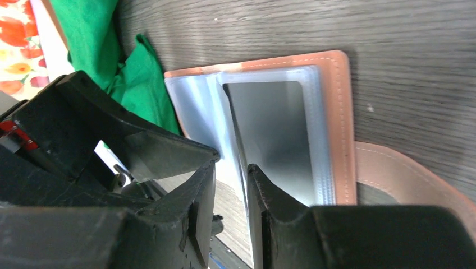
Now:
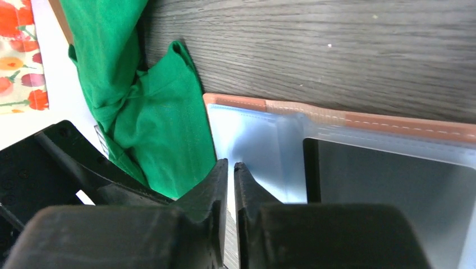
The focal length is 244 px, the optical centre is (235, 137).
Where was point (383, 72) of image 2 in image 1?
[241, 30]
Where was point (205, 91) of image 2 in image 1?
[164, 69]
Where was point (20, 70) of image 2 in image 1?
[29, 73]
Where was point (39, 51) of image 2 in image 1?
[43, 57]
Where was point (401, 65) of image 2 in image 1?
[246, 24]
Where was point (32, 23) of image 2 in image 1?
[37, 34]
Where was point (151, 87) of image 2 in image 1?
[129, 75]
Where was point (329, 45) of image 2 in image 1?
[216, 19]
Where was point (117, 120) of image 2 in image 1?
hidden
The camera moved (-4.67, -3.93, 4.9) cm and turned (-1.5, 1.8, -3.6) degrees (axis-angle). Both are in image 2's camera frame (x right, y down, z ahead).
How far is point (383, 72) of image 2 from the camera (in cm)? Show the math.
Match in image 1: (241, 30)
Lens distortion: small
Corrected for the turn = (241, 30) rotated by (1.5, -1.8, 3.6) degrees = (240, 23)
Parallax in x = 240 − 383 = -143 px
Pixels from centre = 240 − 235 = 5 px
Depth = (focal length × move right − pixels from centre × move ahead) ÷ parallax = (244 × (-4.67) − 5 × 4.9) ÷ (-143) = (-1139.48 − 24.5) ÷ (-143) = -1163.98 ÷ (-143) = 8.1 cm
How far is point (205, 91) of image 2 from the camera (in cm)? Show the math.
Match in image 1: (164, 69)
Lens distortion: small
Corrected for the turn = (164, 69) rotated by (1.5, -1.8, 3.6) degrees = (160, 57)
Parallax in x = 160 − 205 = -45 px
Pixels from centre = 160 − 235 = -75 px
Depth = (focal length × move right − pixels from centre × move ahead) ÷ parallax = (244 × (-4.67) − (-75) × 4.9) ÷ (-45) = (-1139.48 − (-367.5)) ÷ (-45) = -771.98 ÷ (-45) = 17.2 cm
